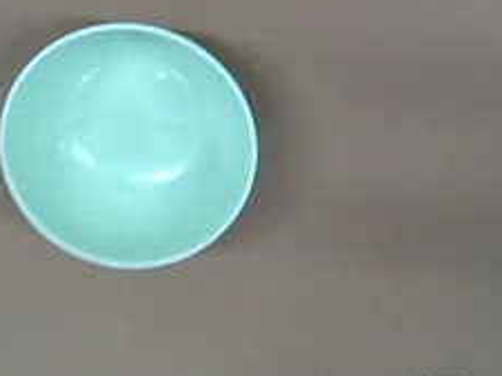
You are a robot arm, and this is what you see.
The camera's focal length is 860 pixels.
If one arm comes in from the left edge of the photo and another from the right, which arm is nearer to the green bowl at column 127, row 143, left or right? left
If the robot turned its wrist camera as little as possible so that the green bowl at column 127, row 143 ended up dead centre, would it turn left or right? left
